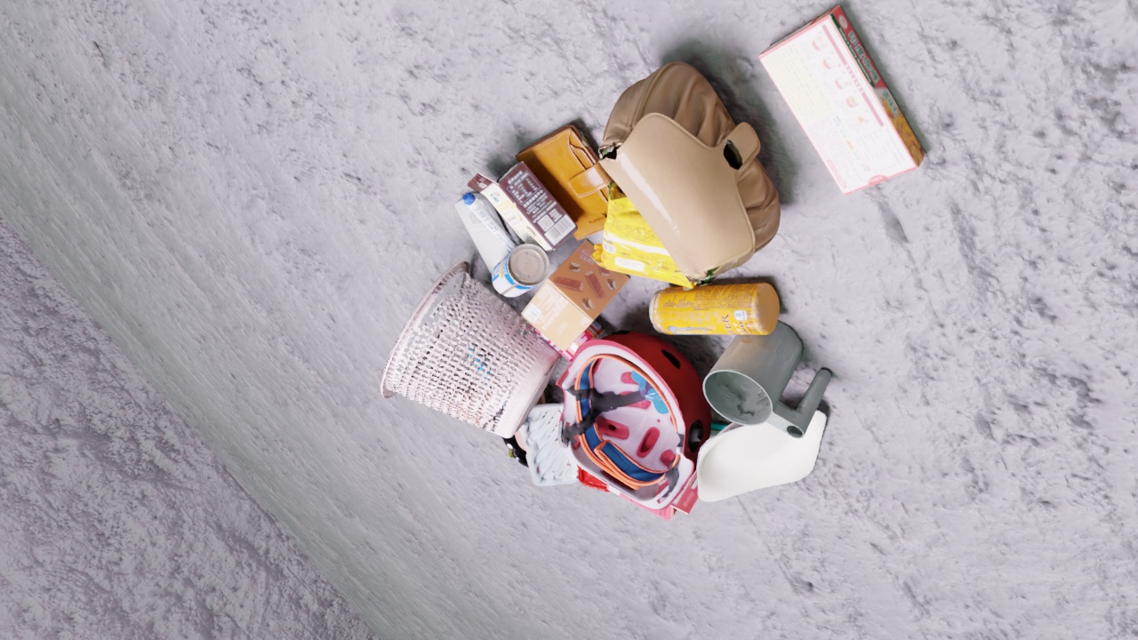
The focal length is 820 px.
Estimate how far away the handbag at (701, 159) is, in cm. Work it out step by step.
Edges: (631, 86), (756, 251)
Real size across the line of sight ~ 19.9 cm
Size in pixels = sqrt((756 - 631)**2 + (251 - 86)**2) = 207 px
Distance = focal length * real size / size in pixels = 820 * 19.9 / 207 = 78.8 cm
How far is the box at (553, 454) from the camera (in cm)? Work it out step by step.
Edges: (534, 406), (568, 485)
Real size across the line of sight ~ 13.6 cm
Size in pixels = sqrt((568 - 534)**2 + (485 - 406)**2) = 86 px
Distance = focal length * real size / size in pixels = 820 * 13.6 / 86 = 129.7 cm
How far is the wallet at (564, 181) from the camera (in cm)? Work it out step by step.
Edges: (538, 140), (603, 228)
Real size across the line of sight ~ 12.9 cm
Size in pixels = sqrt((603 - 538)**2 + (228 - 140)**2) = 109 px
Distance = focal length * real size / size in pixels = 820 * 12.9 / 109 = 97.0 cm
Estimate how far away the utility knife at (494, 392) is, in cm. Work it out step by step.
Edges: (499, 337), (499, 436)
Real size across the line of sight ~ 15.4 cm
Size in pixels = 436 - 337 = 99 px
Distance = focal length * real size / size in pixels = 820 * 15.4 / 99 = 127.6 cm
